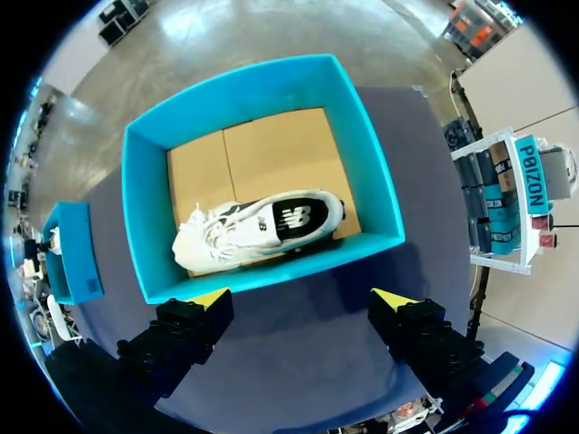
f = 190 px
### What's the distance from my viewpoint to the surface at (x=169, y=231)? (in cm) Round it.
~32 cm

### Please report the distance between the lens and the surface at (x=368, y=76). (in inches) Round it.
~43 in

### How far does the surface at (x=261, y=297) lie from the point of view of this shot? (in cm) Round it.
~34 cm

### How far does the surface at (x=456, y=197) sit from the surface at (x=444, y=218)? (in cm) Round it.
~7 cm

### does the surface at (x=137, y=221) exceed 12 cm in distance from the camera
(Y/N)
Y

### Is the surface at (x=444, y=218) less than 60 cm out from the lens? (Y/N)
Y

